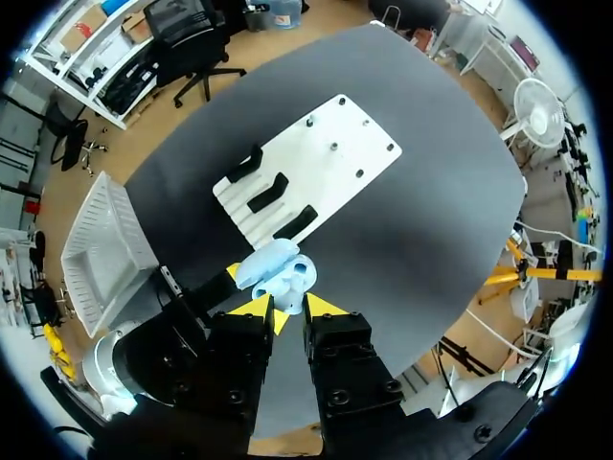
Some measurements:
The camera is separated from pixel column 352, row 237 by 11.9 inches.
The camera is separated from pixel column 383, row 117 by 12.5 inches.
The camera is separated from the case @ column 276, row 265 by 5.2 inches.
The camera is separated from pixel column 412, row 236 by 11.7 inches.
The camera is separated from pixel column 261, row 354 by 2.7 inches.
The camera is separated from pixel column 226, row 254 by 12.3 inches.
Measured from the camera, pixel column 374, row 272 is 11.6 inches away.
